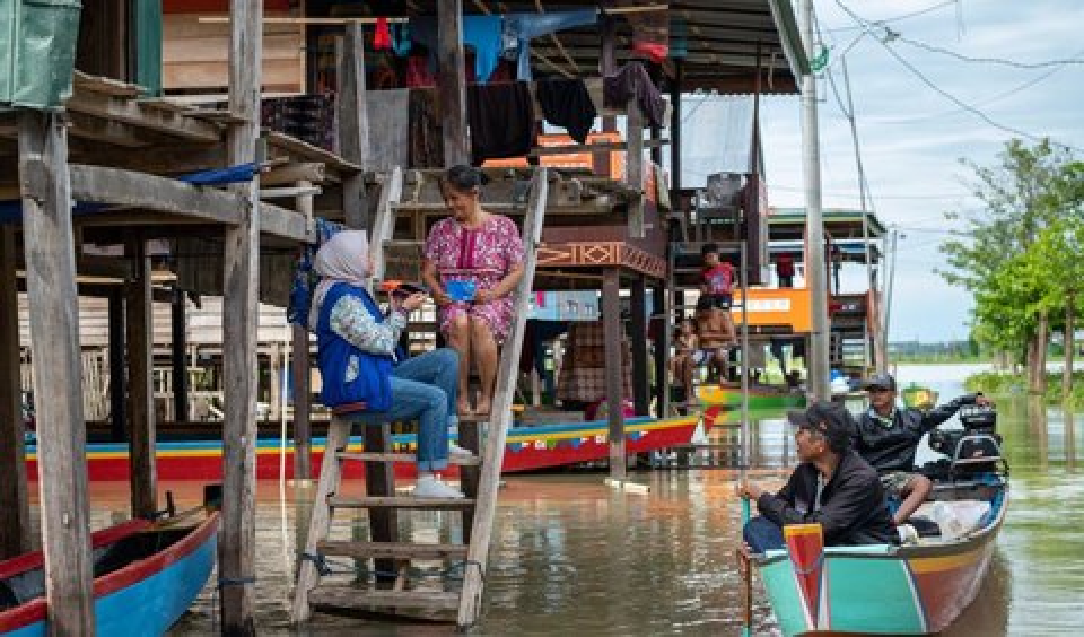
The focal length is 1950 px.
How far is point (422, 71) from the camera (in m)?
18.453
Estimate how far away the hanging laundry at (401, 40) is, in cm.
1821.9
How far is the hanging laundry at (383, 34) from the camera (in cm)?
1759.4
